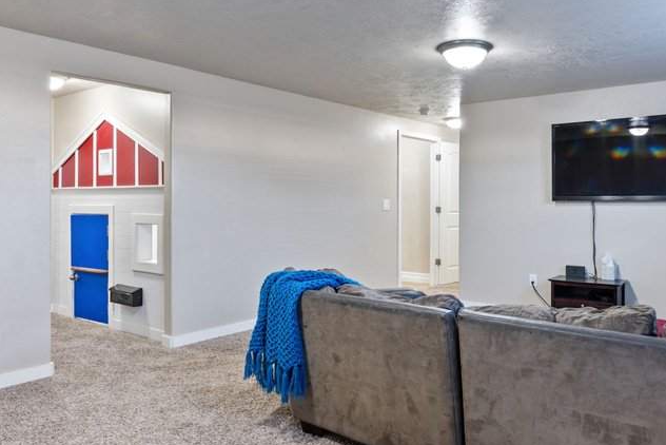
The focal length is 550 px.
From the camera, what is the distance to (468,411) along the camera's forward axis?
6.51 feet

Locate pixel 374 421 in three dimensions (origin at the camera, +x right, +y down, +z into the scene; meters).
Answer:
(0.18, 0.84, 2.33)

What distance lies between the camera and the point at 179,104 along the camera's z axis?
14.6ft

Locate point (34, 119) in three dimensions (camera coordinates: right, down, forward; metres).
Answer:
(-1.86, -0.65, 3.67)

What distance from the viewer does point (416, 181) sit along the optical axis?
7.66 meters

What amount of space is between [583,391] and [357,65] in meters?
3.12

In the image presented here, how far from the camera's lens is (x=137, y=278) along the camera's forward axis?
4901mm

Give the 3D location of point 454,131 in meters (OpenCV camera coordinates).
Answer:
(1.75, -1.30, 7.75)

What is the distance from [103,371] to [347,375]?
212 cm

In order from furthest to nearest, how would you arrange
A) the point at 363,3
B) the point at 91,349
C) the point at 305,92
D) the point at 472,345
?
the point at 305,92 → the point at 91,349 → the point at 363,3 → the point at 472,345

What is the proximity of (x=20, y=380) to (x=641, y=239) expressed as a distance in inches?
189

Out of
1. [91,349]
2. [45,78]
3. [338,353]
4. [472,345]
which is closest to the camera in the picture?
[472,345]

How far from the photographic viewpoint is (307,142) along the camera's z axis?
18.0 feet

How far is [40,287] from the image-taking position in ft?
12.3

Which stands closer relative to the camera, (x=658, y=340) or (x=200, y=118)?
(x=658, y=340)

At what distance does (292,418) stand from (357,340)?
0.83 meters

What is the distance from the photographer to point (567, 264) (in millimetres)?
5024

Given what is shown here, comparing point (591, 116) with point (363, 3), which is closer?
point (363, 3)

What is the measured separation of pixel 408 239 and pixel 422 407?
5.65 meters

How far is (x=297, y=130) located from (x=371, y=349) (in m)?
3.45

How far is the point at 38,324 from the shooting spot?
373cm

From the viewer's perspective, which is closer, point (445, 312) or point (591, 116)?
point (445, 312)

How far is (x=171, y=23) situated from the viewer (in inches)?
132
